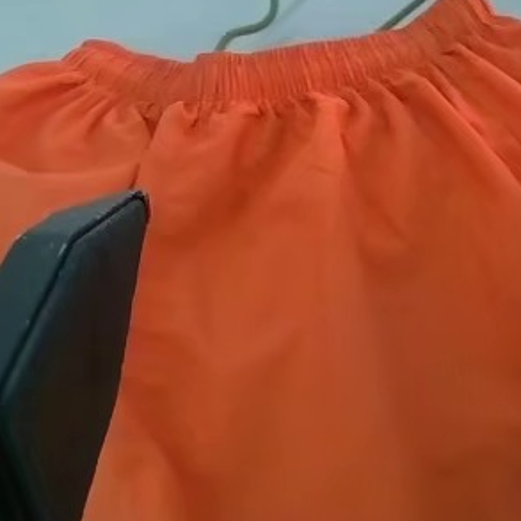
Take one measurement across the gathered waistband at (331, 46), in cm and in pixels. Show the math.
True size: about 19.9 cm
Edges: (102, 84), (496, 20)
Size in pixels = sqrt((496 - 102)^2 + (84 - 20)^2) = 399 px
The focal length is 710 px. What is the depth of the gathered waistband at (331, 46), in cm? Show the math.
Distance from the camera = focal length * true size / size in pixels = 710 * 19.9 / 399 = 35.4 cm
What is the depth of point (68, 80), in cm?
35.5
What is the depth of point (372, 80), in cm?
33.8
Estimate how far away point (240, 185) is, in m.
0.31
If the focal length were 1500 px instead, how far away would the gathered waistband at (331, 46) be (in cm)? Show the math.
Distance from the camera = focal length * true size / size in pixels = 1500 * 19.9 / 399 = 74.8 cm
